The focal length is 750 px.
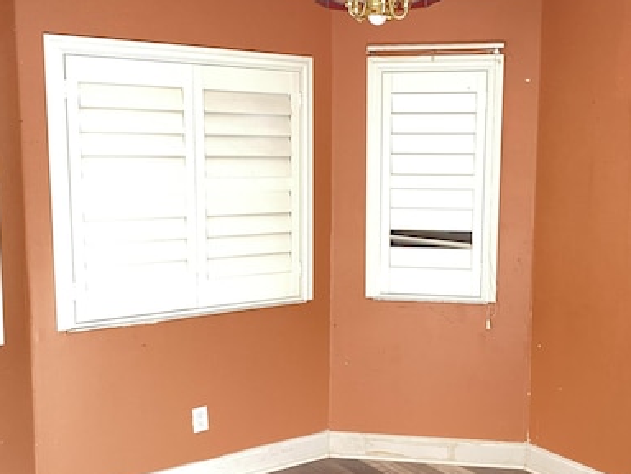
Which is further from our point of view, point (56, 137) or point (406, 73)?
point (406, 73)

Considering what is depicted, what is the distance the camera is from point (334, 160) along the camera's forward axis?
3.82 metres

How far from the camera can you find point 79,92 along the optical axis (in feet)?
10.4

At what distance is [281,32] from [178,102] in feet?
2.11

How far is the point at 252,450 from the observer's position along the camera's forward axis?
3757mm

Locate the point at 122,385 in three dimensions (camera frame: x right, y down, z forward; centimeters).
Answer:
(-85, 66, 337)

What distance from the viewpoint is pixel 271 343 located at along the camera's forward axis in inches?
148

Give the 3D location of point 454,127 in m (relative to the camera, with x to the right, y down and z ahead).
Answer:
(0.68, -0.53, 3.65)

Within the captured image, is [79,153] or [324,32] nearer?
[79,153]

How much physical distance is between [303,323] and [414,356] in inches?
23.5

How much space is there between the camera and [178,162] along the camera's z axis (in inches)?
133

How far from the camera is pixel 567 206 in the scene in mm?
3463

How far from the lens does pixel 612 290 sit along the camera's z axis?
3.28 metres

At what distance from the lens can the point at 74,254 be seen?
3205 millimetres

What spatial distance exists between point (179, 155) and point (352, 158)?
894 millimetres

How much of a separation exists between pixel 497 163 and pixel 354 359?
1243 millimetres

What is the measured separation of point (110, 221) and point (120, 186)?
15 cm

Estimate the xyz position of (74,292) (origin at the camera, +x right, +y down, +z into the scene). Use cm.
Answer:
(-100, 23, 321)

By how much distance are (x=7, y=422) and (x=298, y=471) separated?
1.43 m

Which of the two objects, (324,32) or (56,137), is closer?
(56,137)

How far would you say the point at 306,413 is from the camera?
3.90 m
